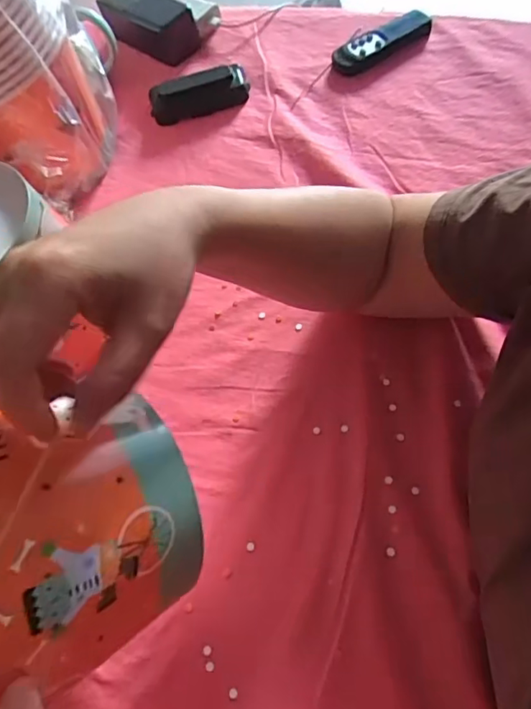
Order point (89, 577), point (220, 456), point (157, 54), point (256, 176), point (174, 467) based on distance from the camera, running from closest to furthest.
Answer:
1. point (89, 577)
2. point (174, 467)
3. point (220, 456)
4. point (256, 176)
5. point (157, 54)

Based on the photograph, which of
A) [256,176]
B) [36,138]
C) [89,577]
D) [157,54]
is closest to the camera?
[89,577]

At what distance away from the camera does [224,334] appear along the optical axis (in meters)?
0.452

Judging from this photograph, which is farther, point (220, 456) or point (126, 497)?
point (220, 456)

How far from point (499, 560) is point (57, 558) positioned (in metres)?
0.226

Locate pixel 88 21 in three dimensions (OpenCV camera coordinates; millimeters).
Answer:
(-189, -354, 549)

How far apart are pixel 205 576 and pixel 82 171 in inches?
14.92

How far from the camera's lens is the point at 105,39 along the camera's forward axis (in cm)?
56.9

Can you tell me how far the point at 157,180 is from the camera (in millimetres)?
545

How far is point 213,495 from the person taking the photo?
1.290ft

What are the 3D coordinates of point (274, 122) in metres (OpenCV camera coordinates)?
(0.009, -0.242, 0.545)

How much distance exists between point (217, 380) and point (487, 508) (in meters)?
0.216

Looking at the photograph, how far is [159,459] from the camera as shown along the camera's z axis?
0.273 meters

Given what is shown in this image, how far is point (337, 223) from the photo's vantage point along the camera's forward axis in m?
0.333

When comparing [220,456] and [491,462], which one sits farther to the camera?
[220,456]

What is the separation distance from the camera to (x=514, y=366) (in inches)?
11.90

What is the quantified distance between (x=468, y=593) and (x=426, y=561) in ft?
0.096

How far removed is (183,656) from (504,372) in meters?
0.268

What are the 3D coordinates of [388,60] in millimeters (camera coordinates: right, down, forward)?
(136, -324, 570)

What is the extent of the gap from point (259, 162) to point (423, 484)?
341mm

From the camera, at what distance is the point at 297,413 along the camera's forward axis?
411 mm

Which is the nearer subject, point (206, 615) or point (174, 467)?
point (174, 467)

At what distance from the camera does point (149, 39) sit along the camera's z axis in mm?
634
